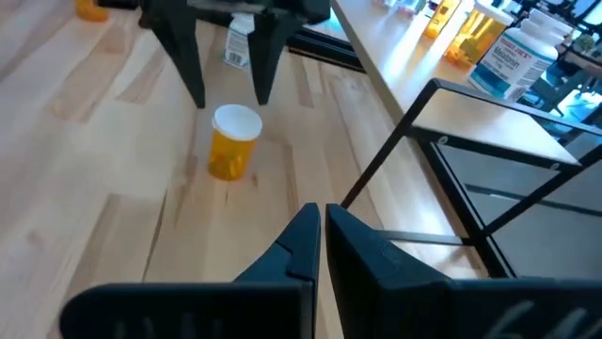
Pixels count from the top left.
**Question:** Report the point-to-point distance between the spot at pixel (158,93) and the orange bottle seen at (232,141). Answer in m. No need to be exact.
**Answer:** 0.16 meters

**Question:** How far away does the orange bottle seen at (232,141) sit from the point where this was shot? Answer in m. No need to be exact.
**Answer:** 0.27 meters

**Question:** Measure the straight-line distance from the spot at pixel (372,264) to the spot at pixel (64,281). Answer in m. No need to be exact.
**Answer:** 0.23 meters

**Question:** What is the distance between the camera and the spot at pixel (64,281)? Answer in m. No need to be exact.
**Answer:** 0.21 meters

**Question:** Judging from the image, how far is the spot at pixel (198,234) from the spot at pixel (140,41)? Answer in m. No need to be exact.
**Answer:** 0.32 meters

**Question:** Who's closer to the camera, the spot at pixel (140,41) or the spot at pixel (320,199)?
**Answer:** the spot at pixel (320,199)

